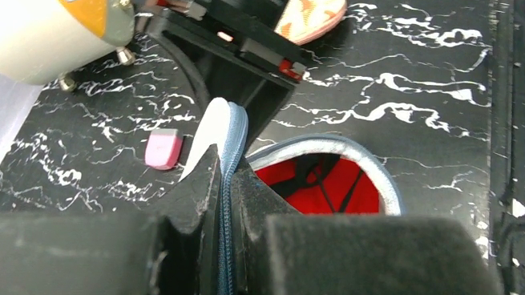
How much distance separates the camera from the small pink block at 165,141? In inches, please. That's 18.0 inches.
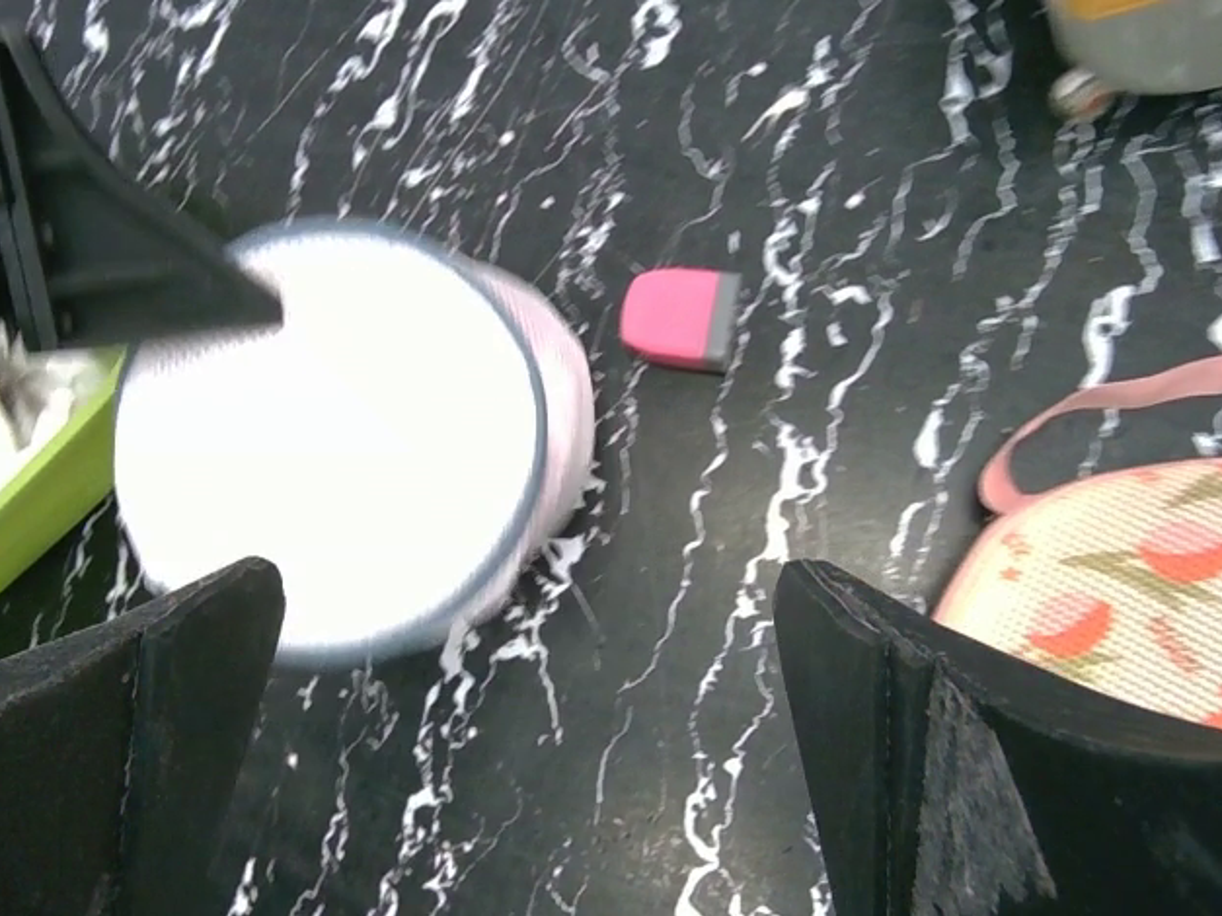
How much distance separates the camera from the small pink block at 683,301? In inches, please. That's 15.4 inches.
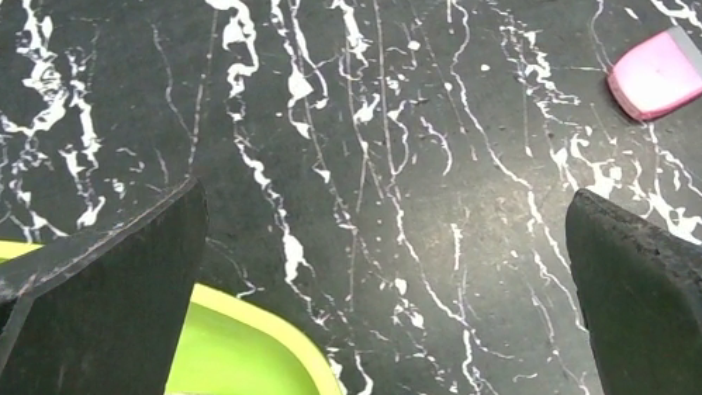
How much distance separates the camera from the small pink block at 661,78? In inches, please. That's 14.1 inches.
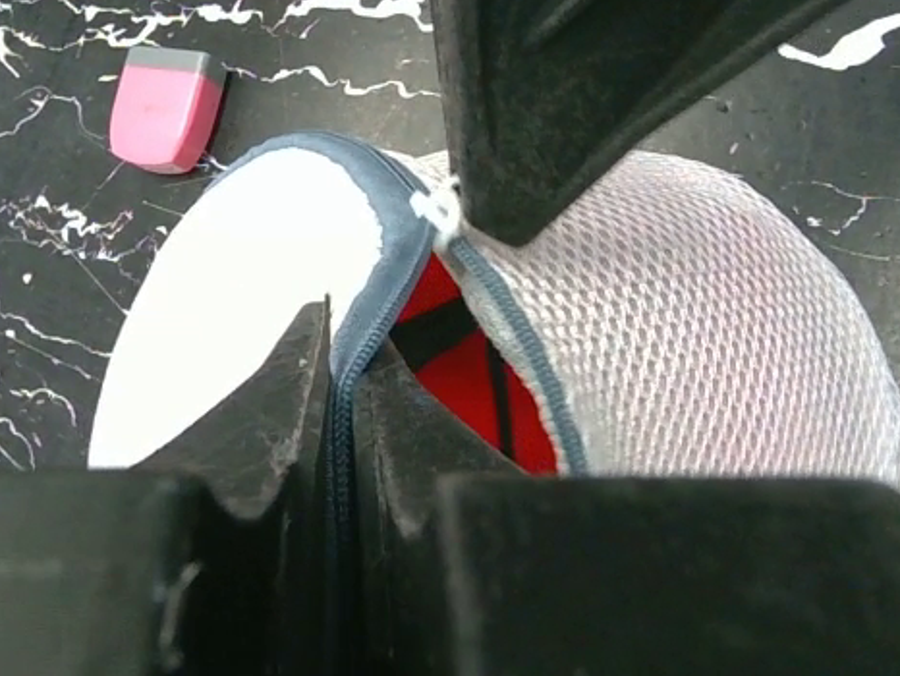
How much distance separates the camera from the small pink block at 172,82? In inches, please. That's 14.1 inches.
